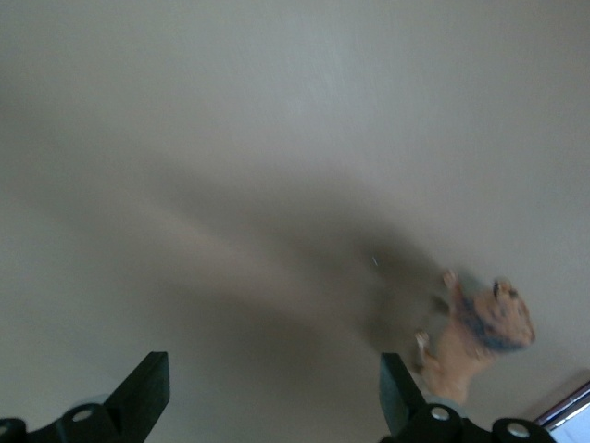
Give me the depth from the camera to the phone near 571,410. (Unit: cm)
26.2 cm

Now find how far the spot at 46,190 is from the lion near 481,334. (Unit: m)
0.313 m

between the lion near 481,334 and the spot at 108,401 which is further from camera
the lion near 481,334

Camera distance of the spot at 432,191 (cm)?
24.3 cm

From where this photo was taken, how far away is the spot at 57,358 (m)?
0.300 m

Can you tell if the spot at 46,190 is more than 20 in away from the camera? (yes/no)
no

